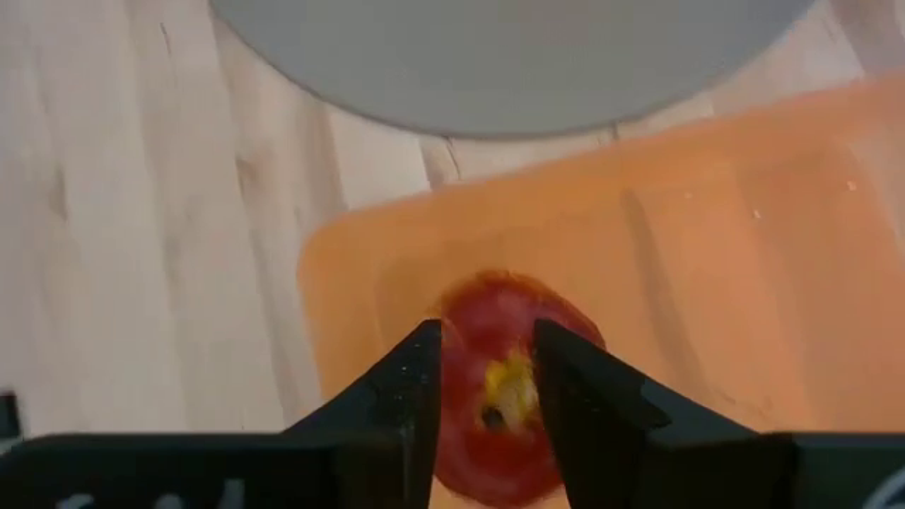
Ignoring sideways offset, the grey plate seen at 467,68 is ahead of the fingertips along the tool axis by 143 mm.
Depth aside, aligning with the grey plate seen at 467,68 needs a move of 2 mm left and 64 mm up.
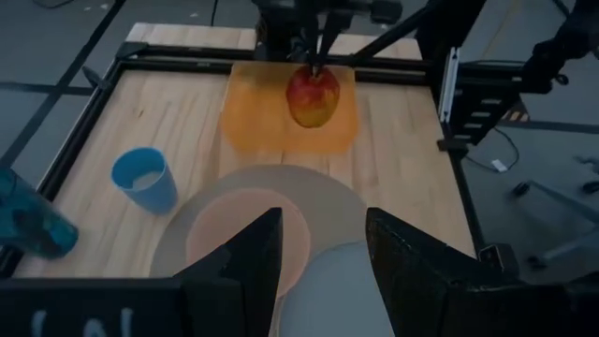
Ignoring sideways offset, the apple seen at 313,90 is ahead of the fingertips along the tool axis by 366 mm.
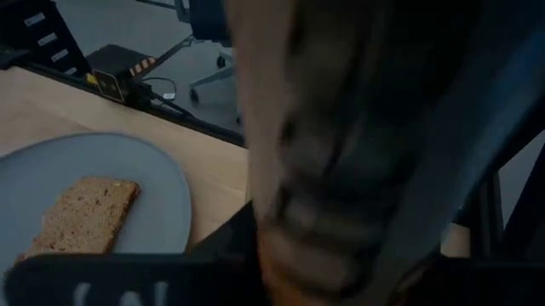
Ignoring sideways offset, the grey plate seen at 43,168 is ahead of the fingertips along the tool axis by 195 mm.
